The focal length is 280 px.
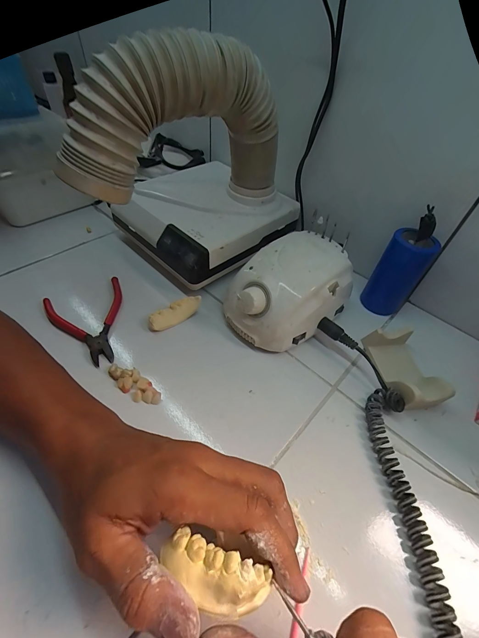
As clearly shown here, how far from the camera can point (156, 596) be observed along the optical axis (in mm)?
130

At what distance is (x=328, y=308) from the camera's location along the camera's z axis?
1.039 feet

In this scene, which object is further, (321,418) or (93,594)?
(321,418)

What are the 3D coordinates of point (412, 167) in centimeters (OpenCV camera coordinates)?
(31.8, -27.9, 52.2)

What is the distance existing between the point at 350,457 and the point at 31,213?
0.513 meters

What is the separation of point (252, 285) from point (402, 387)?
0.588ft

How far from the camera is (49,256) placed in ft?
1.290

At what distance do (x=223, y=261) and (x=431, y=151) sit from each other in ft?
1.498

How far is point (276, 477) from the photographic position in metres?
0.182

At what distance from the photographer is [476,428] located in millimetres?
279

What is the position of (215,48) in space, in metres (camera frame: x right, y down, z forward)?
(-0.020, -0.228, 0.239)

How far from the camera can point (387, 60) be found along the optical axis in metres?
0.352

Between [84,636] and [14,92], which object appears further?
[14,92]

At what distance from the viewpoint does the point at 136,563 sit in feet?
0.459

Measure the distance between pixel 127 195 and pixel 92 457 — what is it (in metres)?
0.211

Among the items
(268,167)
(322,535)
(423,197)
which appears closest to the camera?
(322,535)

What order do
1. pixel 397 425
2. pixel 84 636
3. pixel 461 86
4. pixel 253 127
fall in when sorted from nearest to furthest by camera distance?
pixel 84 636
pixel 397 425
pixel 253 127
pixel 461 86

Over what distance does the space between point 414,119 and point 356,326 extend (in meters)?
0.358

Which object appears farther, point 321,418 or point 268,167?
point 268,167

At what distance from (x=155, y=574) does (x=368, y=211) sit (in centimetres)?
61.2

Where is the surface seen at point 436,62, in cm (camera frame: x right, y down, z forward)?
(27.2, -35.5, 39.2)

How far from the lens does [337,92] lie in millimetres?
331

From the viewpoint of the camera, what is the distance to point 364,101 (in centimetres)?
37.3
